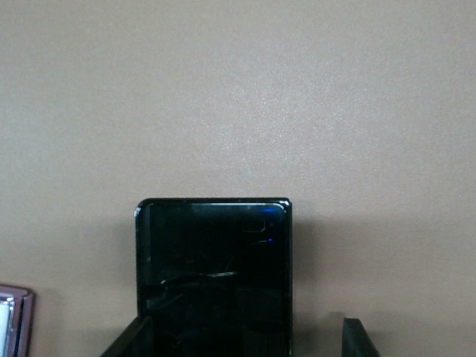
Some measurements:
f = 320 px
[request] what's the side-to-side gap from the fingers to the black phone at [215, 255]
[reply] 1.3 centimetres left
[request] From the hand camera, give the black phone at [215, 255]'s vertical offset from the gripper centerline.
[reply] 4.1 centimetres up
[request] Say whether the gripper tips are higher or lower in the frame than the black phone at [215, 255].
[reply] lower
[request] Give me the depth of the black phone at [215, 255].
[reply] roughly 14.2 centimetres
